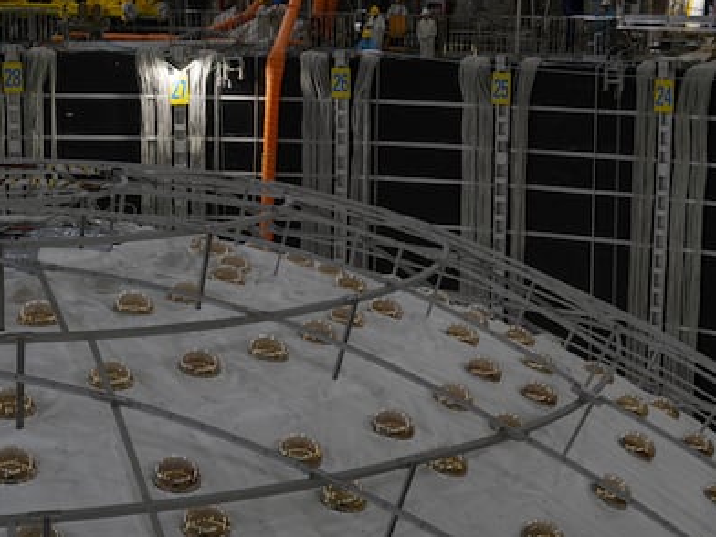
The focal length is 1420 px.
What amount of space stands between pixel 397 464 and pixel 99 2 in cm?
2595

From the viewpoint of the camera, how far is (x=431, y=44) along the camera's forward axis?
99.1ft

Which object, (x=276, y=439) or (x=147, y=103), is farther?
(x=147, y=103)

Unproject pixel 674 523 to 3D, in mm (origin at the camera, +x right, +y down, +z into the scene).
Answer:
(2301, 1850, 10283)

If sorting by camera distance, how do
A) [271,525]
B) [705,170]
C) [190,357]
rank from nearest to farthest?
[271,525], [190,357], [705,170]

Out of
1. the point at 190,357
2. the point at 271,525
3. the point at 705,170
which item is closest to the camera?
the point at 271,525

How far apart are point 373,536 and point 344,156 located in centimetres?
2052

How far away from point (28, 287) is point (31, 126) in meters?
18.5

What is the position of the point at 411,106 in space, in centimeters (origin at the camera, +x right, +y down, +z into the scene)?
(110, -329, 2892)

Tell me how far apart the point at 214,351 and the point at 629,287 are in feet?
60.3

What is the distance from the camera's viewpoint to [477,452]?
1008 centimetres

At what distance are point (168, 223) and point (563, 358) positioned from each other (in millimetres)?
4299

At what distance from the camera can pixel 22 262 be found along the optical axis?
913 cm

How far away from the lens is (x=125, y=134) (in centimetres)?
2929

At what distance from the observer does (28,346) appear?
10.1 meters

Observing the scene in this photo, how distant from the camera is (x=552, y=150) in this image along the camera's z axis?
2820cm

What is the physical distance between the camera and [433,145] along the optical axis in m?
29.0

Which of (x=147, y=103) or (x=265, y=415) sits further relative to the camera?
(x=147, y=103)

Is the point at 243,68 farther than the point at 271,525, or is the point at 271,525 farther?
the point at 243,68

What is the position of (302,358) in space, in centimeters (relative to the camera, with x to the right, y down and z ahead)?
(-42, 68, 1073)

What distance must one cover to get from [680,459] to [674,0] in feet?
82.0

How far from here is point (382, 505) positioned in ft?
26.8

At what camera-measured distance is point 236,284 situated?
1228 centimetres
